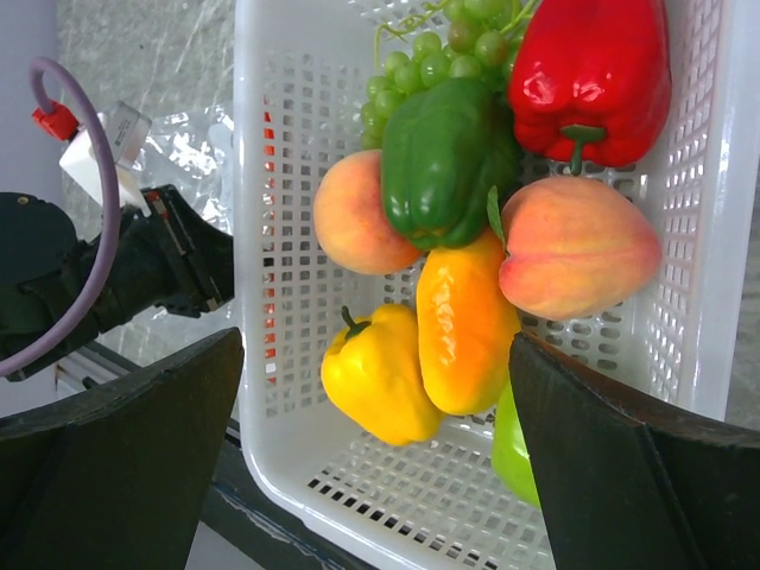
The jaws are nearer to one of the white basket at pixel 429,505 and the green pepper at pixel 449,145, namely the green pepper.
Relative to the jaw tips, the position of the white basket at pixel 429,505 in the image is lower.
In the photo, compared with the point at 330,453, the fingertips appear higher.
